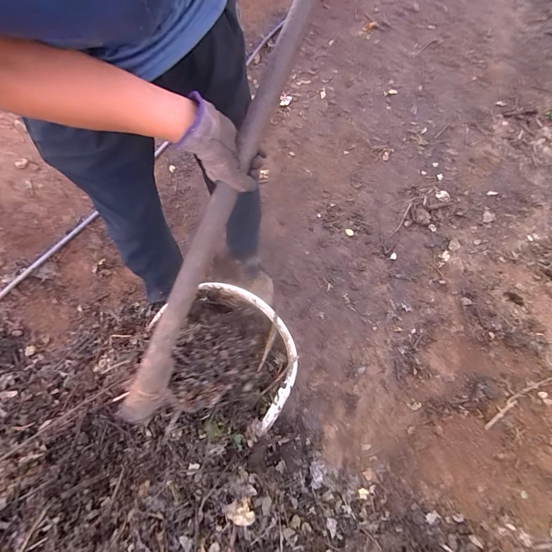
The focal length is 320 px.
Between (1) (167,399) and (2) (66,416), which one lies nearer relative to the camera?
(1) (167,399)

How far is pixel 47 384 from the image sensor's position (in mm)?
941

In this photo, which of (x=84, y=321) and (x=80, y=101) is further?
(x=84, y=321)

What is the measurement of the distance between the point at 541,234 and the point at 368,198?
22.58 inches

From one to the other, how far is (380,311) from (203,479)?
0.652 meters

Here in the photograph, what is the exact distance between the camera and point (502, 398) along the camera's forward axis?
0.857m

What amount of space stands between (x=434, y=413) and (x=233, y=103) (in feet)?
2.958

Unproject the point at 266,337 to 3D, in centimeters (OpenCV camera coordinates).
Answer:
(-2.2, 15.4, 82.2)

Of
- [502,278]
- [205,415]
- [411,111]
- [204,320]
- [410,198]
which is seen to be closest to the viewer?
[205,415]

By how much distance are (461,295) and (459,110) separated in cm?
77.2

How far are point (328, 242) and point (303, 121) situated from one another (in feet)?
1.782

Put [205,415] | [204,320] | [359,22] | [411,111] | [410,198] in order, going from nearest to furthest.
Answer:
[205,415]
[204,320]
[410,198]
[411,111]
[359,22]

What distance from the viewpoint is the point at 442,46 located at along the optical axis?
4.658 feet

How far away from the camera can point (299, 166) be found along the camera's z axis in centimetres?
124.0

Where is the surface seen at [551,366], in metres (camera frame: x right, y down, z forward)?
(0.744, 0.243, 0.852)

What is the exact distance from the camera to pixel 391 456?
849mm

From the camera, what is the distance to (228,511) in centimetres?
70.5

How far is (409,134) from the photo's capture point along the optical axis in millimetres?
1228

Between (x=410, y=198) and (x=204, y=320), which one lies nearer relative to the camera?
(x=204, y=320)

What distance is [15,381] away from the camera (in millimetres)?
931

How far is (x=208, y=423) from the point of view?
70.8 centimetres

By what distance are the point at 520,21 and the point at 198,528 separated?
2247mm

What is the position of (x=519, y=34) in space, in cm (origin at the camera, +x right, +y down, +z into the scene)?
(109.6, -108.7, 139.5)
